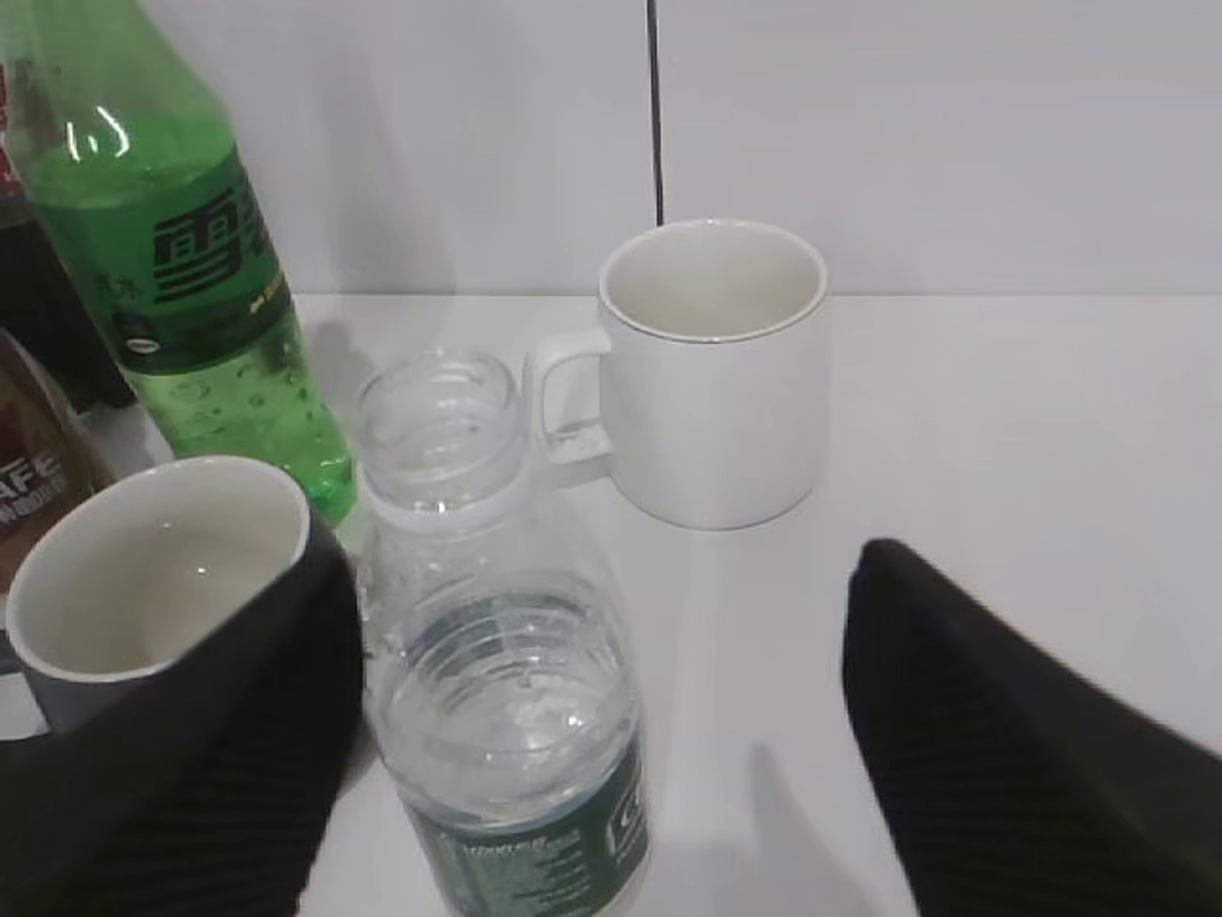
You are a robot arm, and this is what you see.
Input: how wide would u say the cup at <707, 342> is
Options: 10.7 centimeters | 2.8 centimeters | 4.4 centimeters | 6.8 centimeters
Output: 10.7 centimeters
